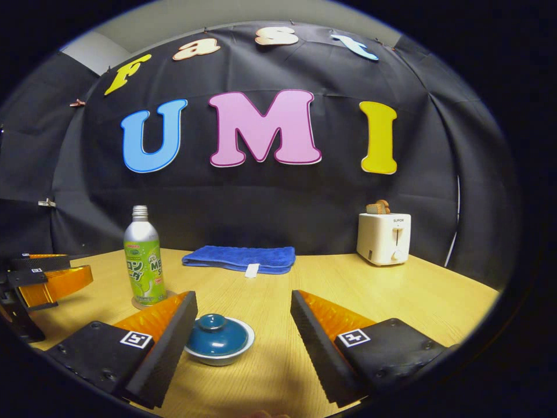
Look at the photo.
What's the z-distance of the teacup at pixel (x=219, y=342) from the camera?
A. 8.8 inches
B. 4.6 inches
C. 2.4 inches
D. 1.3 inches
B. 4.6 inches
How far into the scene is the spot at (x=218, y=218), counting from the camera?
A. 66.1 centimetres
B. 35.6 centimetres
A. 66.1 centimetres
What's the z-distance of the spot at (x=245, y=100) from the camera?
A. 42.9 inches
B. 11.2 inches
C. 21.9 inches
C. 21.9 inches
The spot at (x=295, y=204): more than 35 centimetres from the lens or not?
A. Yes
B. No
A. Yes
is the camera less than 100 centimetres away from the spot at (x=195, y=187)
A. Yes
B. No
A. Yes
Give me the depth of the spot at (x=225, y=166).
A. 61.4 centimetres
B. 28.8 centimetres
A. 61.4 centimetres
